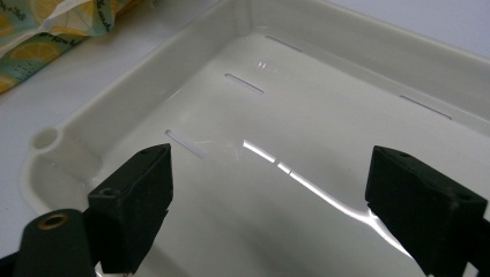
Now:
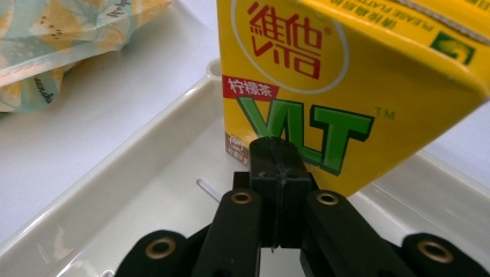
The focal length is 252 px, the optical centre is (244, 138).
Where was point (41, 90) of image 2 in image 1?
[102, 20]
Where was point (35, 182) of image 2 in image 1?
[102, 86]
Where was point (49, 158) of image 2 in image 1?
[110, 71]
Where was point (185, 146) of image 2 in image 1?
[213, 53]
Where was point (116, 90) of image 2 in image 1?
[154, 27]
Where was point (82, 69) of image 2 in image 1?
[125, 17]
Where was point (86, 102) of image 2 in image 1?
[131, 36]
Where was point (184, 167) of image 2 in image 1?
[214, 68]
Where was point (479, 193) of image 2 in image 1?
[424, 40]
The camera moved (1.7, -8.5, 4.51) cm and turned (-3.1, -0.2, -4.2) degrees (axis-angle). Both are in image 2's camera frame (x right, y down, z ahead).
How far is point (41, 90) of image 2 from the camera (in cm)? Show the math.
Match in image 1: (102, 20)
Lens distortion: small
With the camera's turn undone = (102, 20) rotated by (3.1, 0.2, 4.2) degrees = (109, -7)
Parallax in y = -7 - 90 = -97 px
Pixels from centre = -7 - 138 = -145 px
Depth = (focal length * move down - pixels from centre * move ahead) / parallax = (252 * (-8.5) - (-145) * 4.51) / (-97) = (-2142 - (-653.95)) / (-97) = -1488.05 / (-97) = 15.3 cm
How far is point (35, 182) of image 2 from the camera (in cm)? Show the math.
Match in image 1: (102, 86)
Lens distortion: small
With the camera's turn undone = (102, 86) rotated by (3.1, 0.2, 4.2) degrees = (106, 61)
Parallax in y = 61 - 182 = -121 px
Pixels from centre = 61 - 138 = -77 px
Depth = (focal length * move down - pixels from centre * move ahead) / parallax = (252 * (-8.5) - (-77) * 4.51) / (-121) = (-2142 - (-347.27)) / (-121) = -1794.73 / (-121) = 14.8 cm
